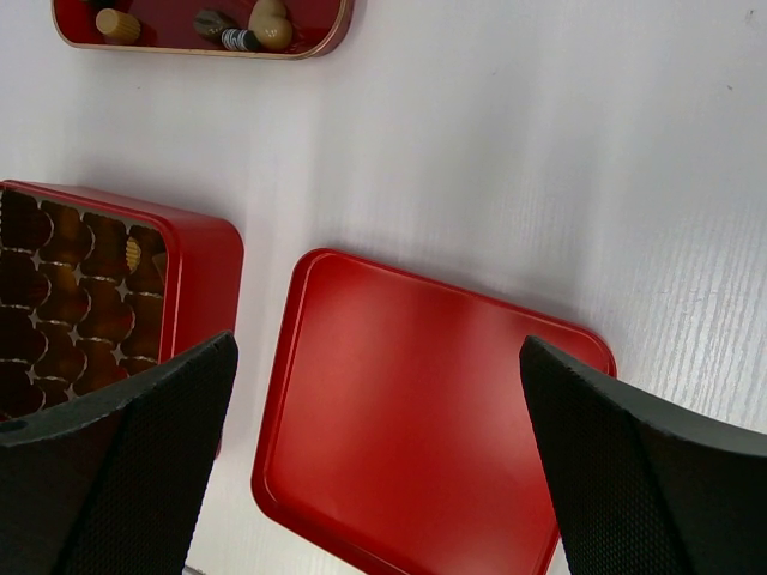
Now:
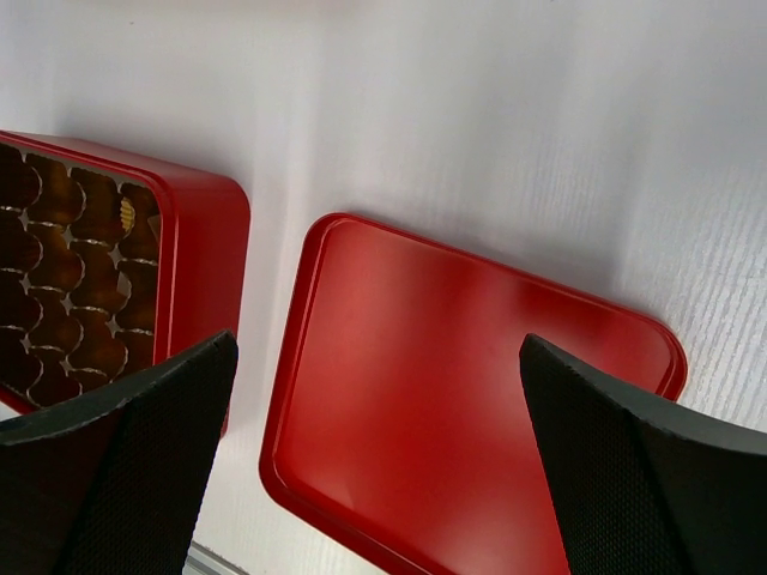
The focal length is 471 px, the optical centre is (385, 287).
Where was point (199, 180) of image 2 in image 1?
[199, 222]
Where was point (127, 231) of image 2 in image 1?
[132, 268]
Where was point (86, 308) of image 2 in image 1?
[92, 339]
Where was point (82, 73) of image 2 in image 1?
[90, 129]
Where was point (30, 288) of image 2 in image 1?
[38, 322]
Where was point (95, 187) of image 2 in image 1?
[102, 230]
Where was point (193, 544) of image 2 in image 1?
[187, 565]
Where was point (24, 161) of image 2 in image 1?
[39, 207]
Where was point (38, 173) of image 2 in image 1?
[51, 218]
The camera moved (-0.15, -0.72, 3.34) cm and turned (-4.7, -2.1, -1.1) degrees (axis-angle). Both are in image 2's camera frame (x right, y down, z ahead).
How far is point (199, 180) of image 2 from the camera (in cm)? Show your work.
Match in image 1: (199, 222)
Lens distortion: small
Without the rotation = (199, 222) rotated by (4.7, 2.1, 1.1) degrees = (218, 180)
Disparity in x = 218 - 199 = 19 px
Pixels from centre = 218 - 385 = -167 px
Depth = (focal length * move right - pixels from centre * move ahead) / disparity = (471 * (-0.15) - (-167) * 3.34) / 19 = (-70.65 - (-557.78)) / 19 = 487.13 / 19 = 25.6 cm
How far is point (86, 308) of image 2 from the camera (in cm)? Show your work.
Match in image 1: (92, 339)
Lens distortion: small
Without the rotation = (92, 339) rotated by (4.7, 2.1, 1.1) degrees = (116, 294)
Disparity in x = 116 - 86 = 30 px
Pixels from centre = 116 - 385 = -269 px
Depth = (focal length * move right - pixels from centre * move ahead) / disparity = (471 * (-0.15) - (-269) * 3.34) / 30 = (-70.65 - (-898.46)) / 30 = 827.81 / 30 = 27.6 cm
